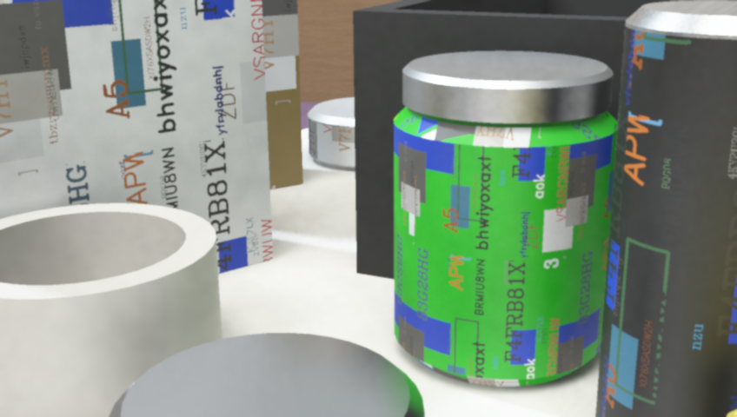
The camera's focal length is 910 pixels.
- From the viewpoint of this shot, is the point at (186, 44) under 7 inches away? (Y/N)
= N
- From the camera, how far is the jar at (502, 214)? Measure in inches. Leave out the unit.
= 11.6
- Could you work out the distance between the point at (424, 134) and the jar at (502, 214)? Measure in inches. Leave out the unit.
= 1.5
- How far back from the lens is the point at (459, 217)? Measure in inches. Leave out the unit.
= 11.8
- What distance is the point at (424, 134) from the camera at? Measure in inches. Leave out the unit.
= 11.9
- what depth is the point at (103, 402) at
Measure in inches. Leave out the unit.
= 11.5
